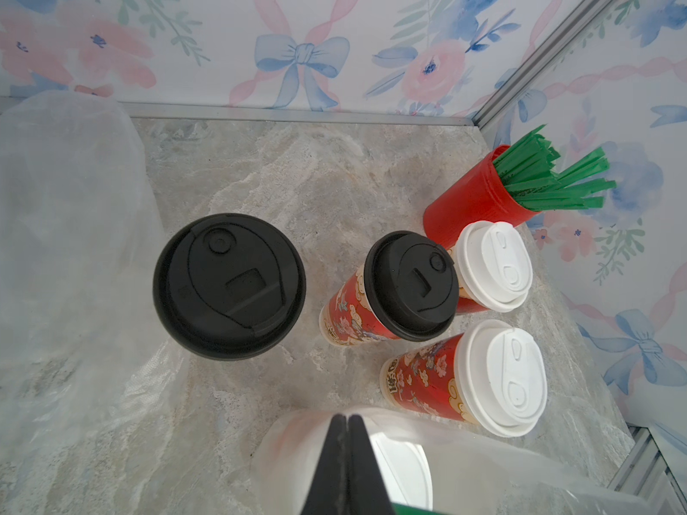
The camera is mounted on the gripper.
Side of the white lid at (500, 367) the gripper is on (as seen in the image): left
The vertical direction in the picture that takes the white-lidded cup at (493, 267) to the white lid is down.
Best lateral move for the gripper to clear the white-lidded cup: left.
